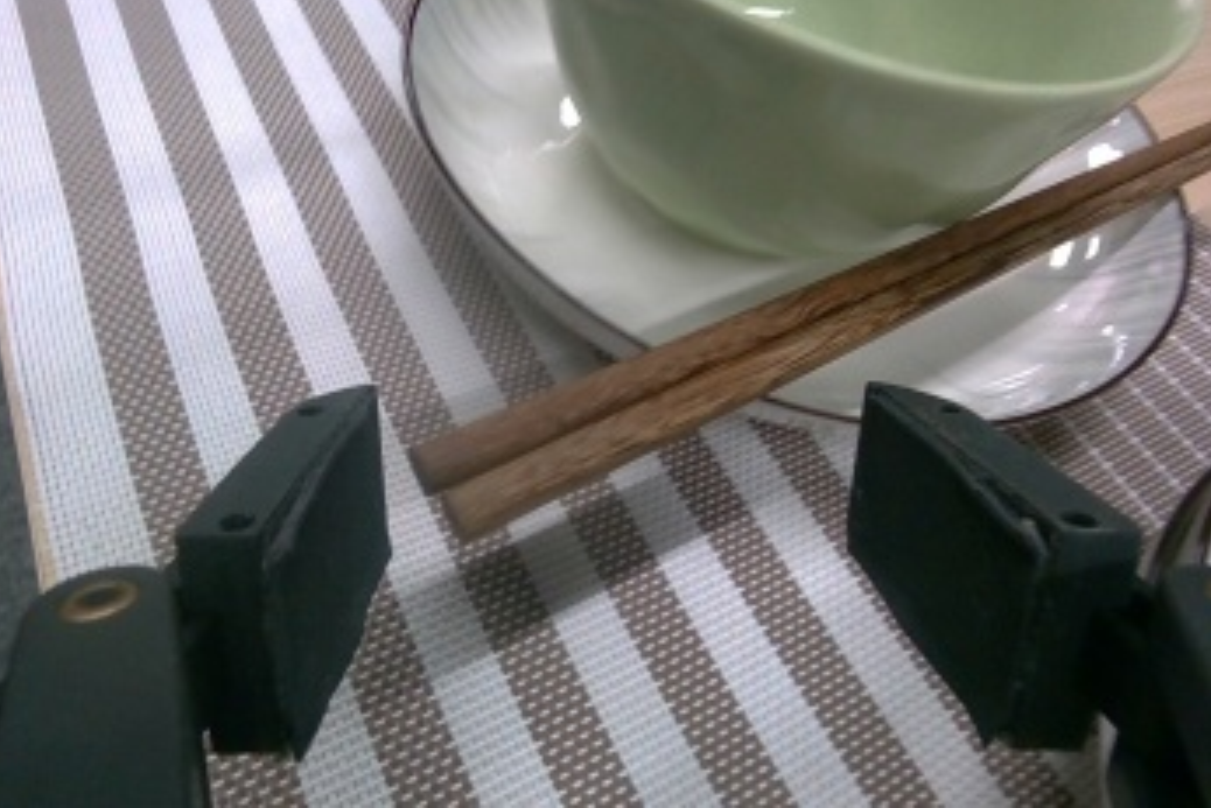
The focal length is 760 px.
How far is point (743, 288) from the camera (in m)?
0.175
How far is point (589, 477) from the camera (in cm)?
10.9
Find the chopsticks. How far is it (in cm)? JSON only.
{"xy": [785, 330], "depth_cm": 12.7}
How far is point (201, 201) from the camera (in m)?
0.170
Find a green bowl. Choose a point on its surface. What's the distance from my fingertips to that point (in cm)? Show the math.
Where the fingertips would meet: pixel (611, 438), depth ≈ 11.4 cm
Green bowl: pixel (859, 89), depth ≈ 10.9 cm
Ahead = object depth − fingertip depth = 10.9 − 11.4 = -0.5 cm
Right of the fingertips ≈ 3.6 cm
Down from the fingertips ≈ -5.1 cm
Total distance = √(ahead² + right² + down²) = √((-0.5)² + 3.6² + (-5.1)²) = 6.3 cm
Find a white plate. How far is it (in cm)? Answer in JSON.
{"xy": [505, 162], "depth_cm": 17.8}
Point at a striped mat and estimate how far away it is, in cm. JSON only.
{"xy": [159, 232], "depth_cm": 16.3}
